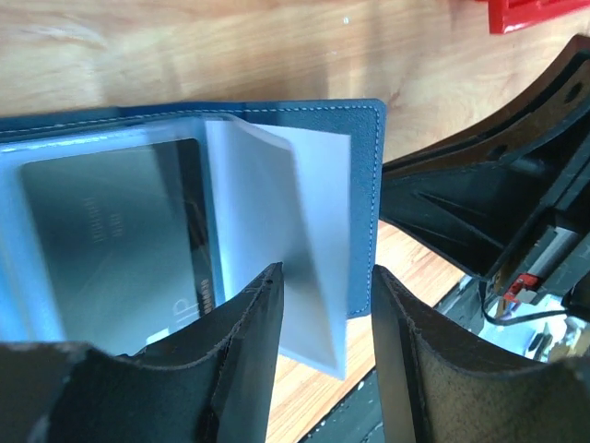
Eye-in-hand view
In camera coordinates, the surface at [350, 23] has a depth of 19 cm.
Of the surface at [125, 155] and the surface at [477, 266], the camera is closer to the surface at [125, 155].
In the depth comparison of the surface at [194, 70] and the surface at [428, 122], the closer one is the surface at [194, 70].
